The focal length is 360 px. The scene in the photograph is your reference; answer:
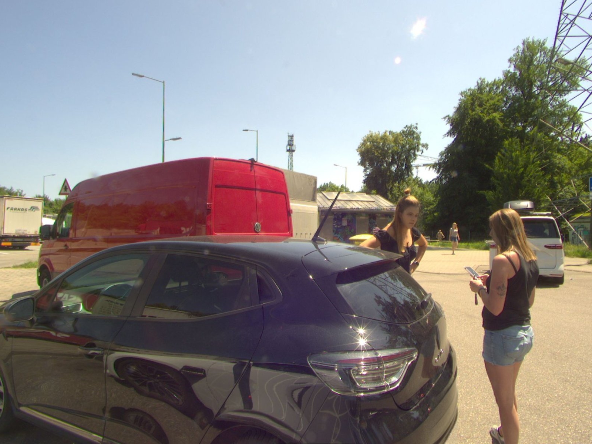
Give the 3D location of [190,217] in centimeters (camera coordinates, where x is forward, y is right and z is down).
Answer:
(516, -146, -6)

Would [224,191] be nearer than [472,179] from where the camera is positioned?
Yes

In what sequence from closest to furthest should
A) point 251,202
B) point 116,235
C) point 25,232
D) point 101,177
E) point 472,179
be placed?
1. point 251,202
2. point 116,235
3. point 101,177
4. point 25,232
5. point 472,179

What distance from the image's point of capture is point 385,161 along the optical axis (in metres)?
64.0

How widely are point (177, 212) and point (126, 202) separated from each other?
4.90 ft

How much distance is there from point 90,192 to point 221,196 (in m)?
3.66

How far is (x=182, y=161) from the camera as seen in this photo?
545 centimetres

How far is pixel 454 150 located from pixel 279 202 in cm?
4916

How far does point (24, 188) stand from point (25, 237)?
59.4 m

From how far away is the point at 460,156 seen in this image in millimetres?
53601

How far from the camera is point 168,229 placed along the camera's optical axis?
18.0 ft

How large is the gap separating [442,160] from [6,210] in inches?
2041

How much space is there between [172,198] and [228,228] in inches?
39.3

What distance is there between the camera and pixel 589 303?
7010mm

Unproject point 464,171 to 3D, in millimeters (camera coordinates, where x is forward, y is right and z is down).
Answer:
(49665, 23686, -6866)

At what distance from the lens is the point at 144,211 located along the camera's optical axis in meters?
5.91

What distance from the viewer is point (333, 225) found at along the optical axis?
29269mm

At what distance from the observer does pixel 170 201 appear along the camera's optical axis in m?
5.49

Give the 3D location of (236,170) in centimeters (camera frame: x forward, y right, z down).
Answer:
(537, -86, -72)

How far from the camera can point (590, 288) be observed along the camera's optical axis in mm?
9097

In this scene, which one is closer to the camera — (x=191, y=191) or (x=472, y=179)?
(x=191, y=191)

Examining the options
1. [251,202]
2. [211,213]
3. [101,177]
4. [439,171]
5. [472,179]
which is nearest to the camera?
[211,213]

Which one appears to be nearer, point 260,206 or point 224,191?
point 224,191
